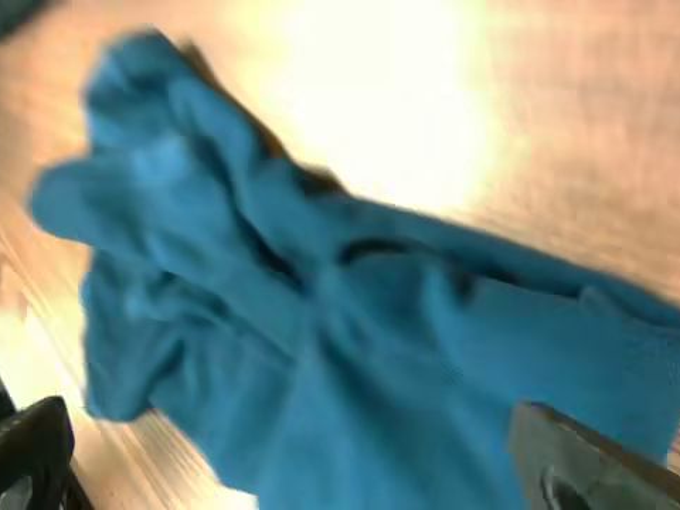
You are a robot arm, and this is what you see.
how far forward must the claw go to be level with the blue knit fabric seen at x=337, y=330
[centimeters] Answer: 10.1 centimeters
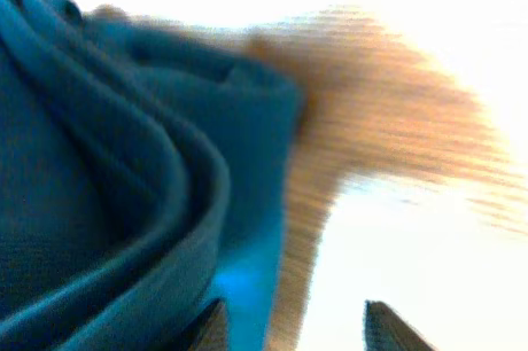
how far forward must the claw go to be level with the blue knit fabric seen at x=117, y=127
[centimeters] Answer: 2.6 centimeters
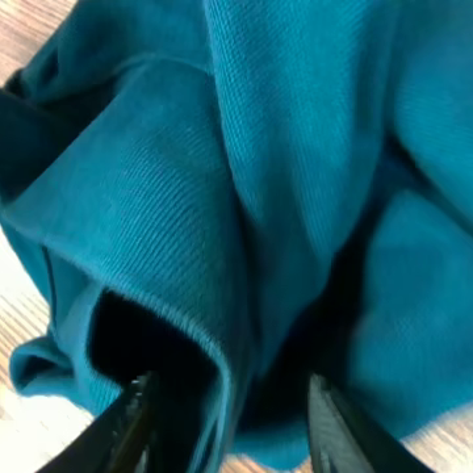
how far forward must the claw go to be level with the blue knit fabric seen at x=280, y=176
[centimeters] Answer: 2.8 centimeters
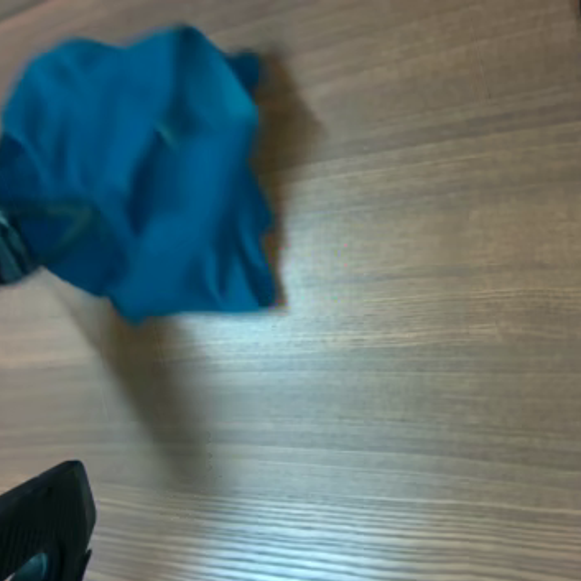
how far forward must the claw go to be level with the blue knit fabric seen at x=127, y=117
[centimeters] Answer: 35.8 centimeters
